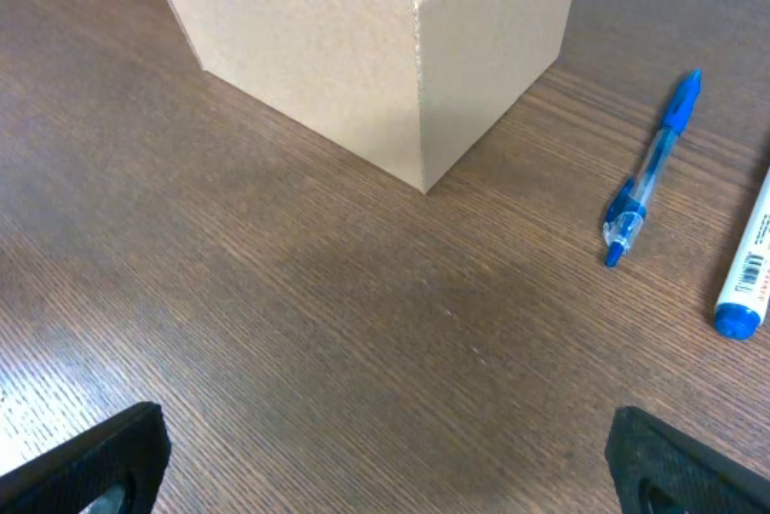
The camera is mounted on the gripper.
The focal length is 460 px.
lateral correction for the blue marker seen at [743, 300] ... right
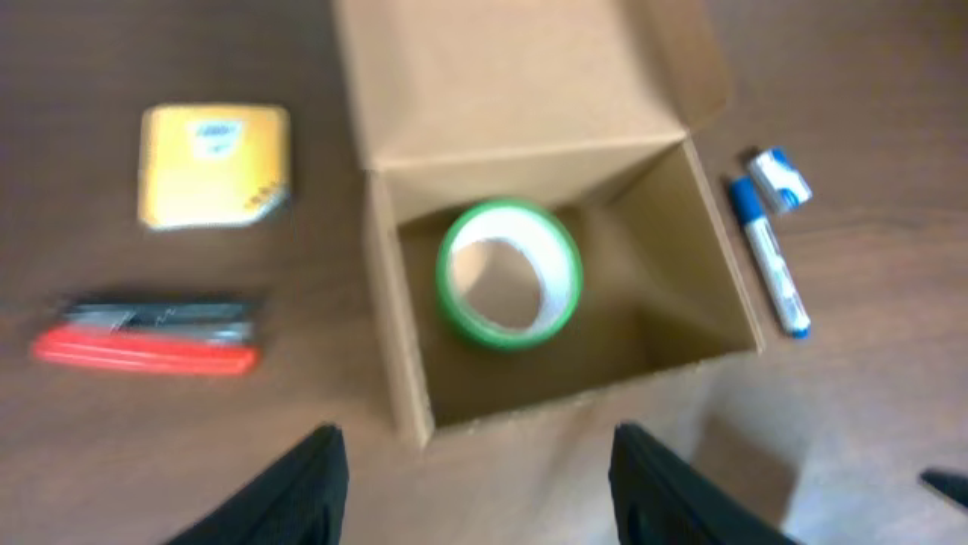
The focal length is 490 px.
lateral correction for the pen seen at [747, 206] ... right
